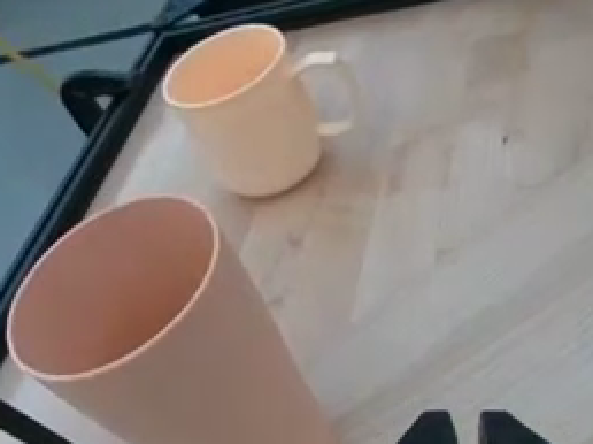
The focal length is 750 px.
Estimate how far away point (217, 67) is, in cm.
50.1
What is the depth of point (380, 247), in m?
0.464
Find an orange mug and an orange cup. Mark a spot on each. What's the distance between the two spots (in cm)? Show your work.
Orange mug: at (242, 106), depth: about 46.1 cm
Orange cup: at (175, 360), depth: about 22.6 cm
Offset in the image plane: about 14.7 cm
Depth offset = 46.1 - 22.6 = 23.5 cm
Straight-line distance = sqrt(offset in the image plane^2 + depth offset^2) = sqrt(14.7^2 + 23.5^2) = 27.7 cm
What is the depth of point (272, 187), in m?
0.517
